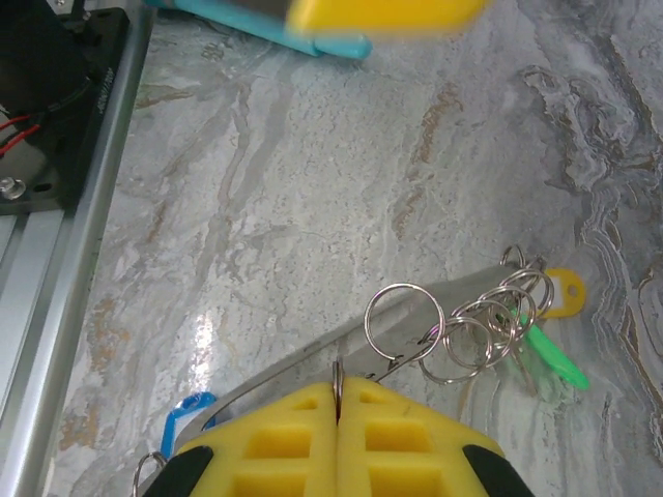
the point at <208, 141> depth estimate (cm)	26.0
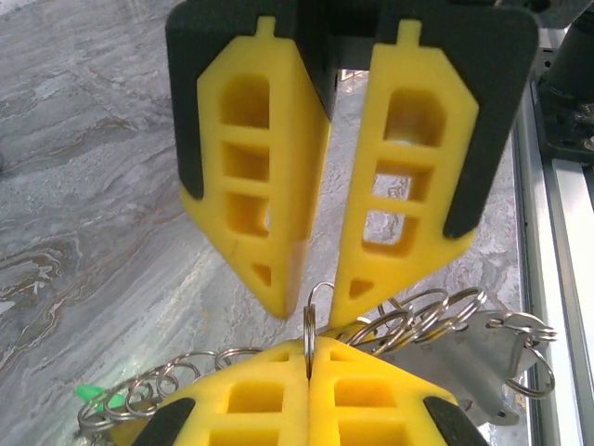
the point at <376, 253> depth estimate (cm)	7.8
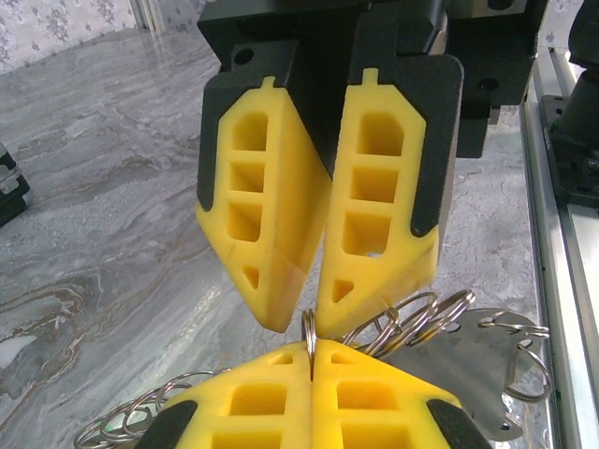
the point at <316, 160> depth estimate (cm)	12.0
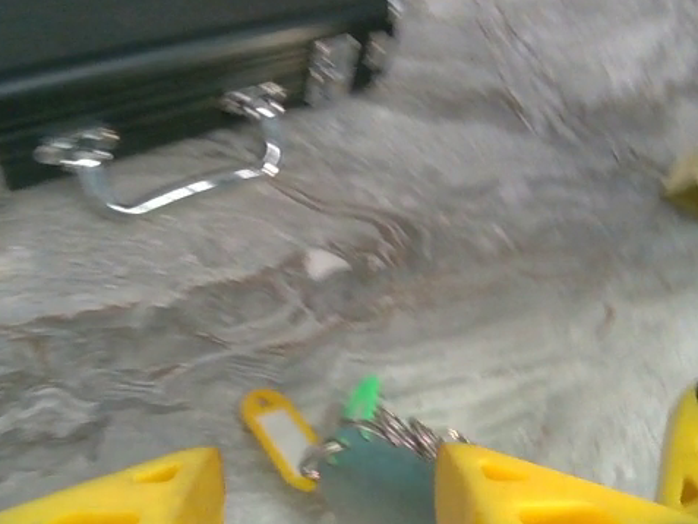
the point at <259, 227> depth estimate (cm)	29.2
